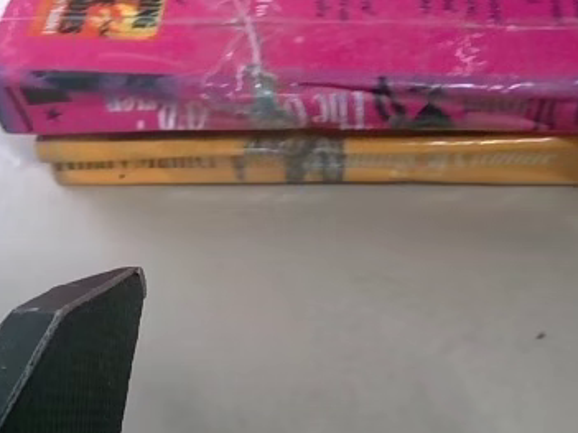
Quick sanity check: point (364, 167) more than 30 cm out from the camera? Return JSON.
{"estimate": false}
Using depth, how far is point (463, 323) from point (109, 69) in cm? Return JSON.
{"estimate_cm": 11.7}
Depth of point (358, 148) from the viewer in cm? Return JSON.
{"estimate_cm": 19.0}
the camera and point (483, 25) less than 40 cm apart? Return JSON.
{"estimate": true}
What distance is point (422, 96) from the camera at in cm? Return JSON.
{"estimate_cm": 17.3}
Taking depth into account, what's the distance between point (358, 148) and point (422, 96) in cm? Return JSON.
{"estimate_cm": 2.6}
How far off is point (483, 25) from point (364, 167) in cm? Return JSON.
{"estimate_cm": 5.1}
